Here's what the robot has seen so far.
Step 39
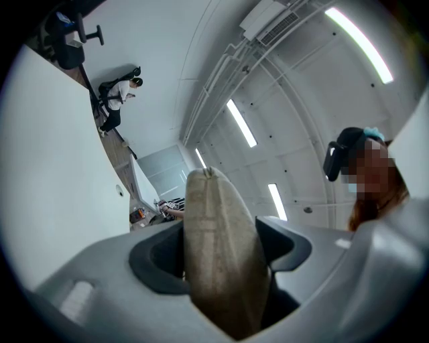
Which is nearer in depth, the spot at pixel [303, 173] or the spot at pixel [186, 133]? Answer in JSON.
{"result": "spot at pixel [303, 173]"}

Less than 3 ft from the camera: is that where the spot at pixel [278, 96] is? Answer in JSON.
{"result": false}

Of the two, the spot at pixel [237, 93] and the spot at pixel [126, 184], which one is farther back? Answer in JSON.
{"result": "spot at pixel [237, 93]"}

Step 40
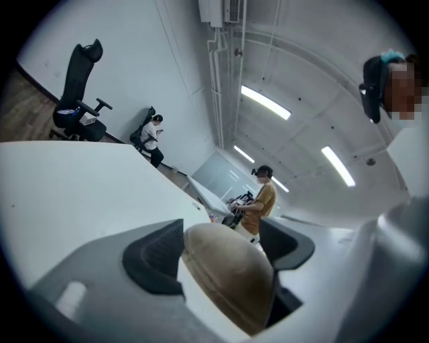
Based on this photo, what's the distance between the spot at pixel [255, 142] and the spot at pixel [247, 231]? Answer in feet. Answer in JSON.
{"result_ft": 13.8}

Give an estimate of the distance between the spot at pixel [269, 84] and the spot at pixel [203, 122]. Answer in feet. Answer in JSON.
{"result_ft": 8.1}

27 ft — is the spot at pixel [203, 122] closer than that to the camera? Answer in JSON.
{"result": true}

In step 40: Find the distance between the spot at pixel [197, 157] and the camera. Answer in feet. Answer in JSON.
{"result_ft": 16.3}

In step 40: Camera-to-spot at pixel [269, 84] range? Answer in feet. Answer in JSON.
{"result_ft": 6.2}

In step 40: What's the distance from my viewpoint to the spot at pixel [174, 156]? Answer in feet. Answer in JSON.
{"result_ft": 11.3}

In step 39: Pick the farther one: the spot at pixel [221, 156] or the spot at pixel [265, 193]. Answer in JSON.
{"result": "spot at pixel [221, 156]"}

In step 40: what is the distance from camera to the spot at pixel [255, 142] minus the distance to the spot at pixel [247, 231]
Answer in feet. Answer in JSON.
{"result_ft": 11.5}

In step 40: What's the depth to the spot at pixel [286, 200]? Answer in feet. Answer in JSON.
{"result_ft": 15.1}

